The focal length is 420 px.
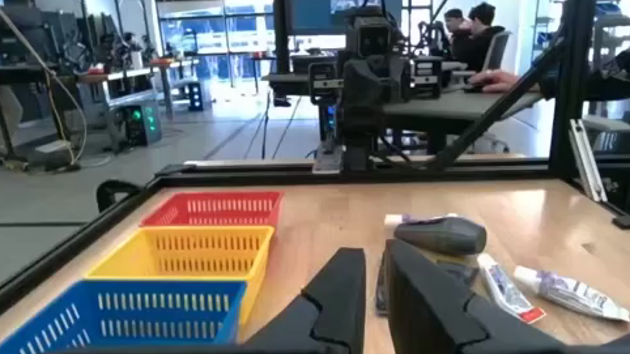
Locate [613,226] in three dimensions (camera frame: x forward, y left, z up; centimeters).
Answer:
(53.2, -39.0, -6.5)

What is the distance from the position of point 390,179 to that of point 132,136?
3.608 metres

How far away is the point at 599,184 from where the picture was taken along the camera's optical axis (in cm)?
64.2

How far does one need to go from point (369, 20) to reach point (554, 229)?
0.371 m

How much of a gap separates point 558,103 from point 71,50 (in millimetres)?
4189

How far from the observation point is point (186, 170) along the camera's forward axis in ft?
2.748

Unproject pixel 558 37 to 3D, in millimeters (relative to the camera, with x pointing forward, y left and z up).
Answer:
(703, -416, 239)

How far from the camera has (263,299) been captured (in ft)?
1.406

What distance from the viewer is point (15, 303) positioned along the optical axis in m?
0.451

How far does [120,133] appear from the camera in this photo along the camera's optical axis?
12.792 ft

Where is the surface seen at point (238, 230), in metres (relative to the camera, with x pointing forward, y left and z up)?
(0.463, 0.083, -0.058)

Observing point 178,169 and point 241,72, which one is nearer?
point 178,169

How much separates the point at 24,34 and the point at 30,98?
1.934 ft

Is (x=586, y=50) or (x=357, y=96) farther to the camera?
(x=586, y=50)

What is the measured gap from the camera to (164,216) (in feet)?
1.796

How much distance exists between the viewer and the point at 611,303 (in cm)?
36.5

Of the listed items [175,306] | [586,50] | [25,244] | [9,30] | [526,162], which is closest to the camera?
[175,306]

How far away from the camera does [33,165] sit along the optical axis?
3.675m

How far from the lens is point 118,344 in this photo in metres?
0.375

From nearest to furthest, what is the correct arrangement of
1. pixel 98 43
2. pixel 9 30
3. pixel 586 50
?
pixel 586 50, pixel 9 30, pixel 98 43

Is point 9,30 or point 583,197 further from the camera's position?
point 9,30

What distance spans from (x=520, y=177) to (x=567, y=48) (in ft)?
0.750
